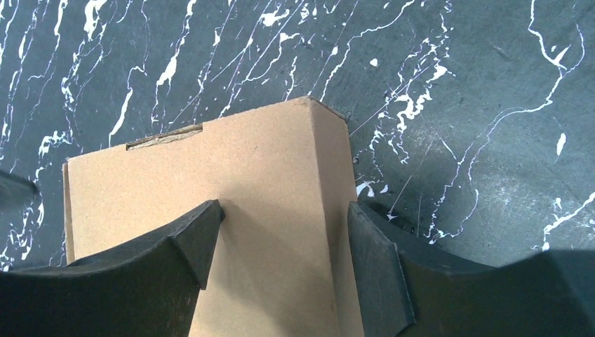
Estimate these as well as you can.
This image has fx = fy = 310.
Work out how far the spot at (434, 301) is from the camera's viewpoint. Answer in centimeters. Answer in JSON.
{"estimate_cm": 5.8}
Depth of the spot at (430, 78) from the viewer, in centimeters? Answer in JSON.
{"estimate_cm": 16.8}
Depth check: which is nearer the camera, the spot at (342, 210) or the spot at (186, 78)? Answer in JSON.
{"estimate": "spot at (342, 210)"}
